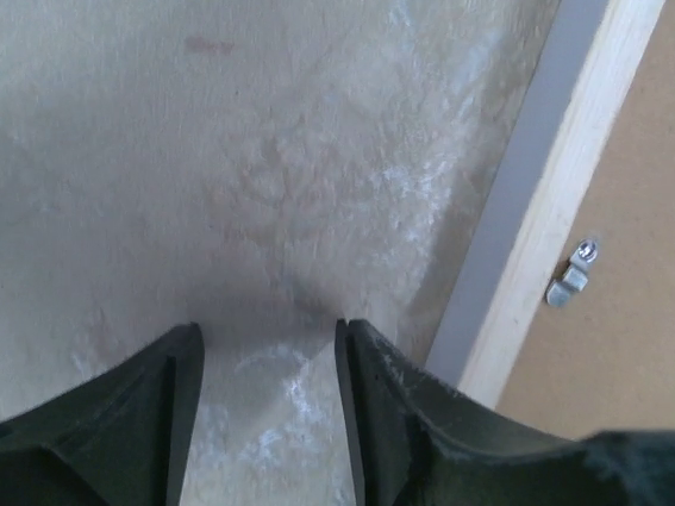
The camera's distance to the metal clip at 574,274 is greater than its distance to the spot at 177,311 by 0.024 meters.
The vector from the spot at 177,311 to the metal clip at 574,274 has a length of 0.125 meters.
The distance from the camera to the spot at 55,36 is 0.120 meters.
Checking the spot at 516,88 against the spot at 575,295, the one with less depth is the spot at 516,88.
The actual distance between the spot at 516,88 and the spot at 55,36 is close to 0.125 meters.
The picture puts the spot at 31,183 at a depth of 0.127 meters.
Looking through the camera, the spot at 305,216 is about 0.146 meters away.
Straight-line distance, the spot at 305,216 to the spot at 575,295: 0.095 meters.
